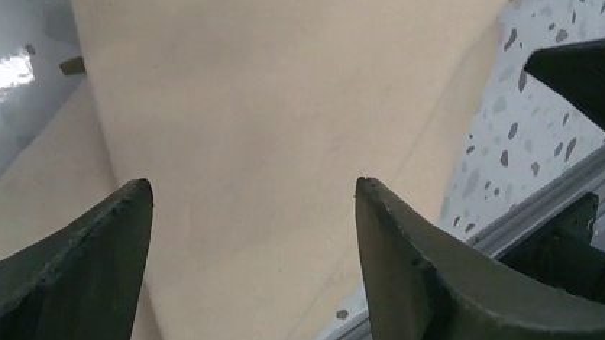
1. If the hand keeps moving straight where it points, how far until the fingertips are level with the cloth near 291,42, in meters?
0.086 m
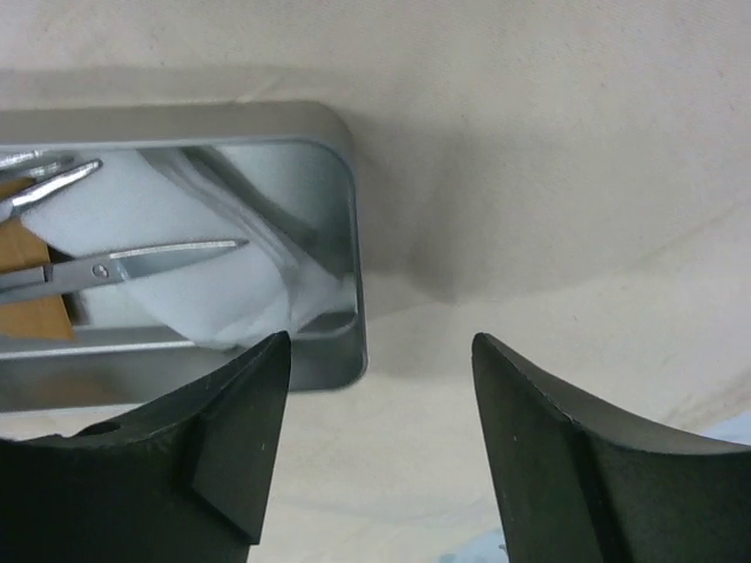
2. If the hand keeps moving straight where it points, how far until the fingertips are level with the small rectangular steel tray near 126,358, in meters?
0.007 m
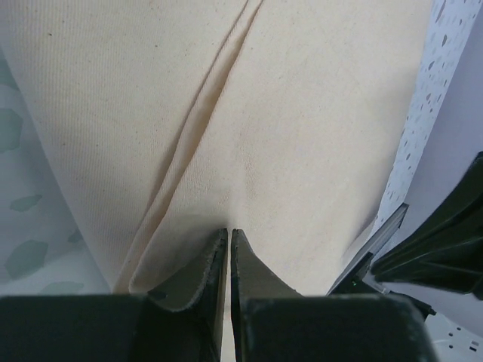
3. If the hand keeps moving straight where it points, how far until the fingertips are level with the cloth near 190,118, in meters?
0.028 m
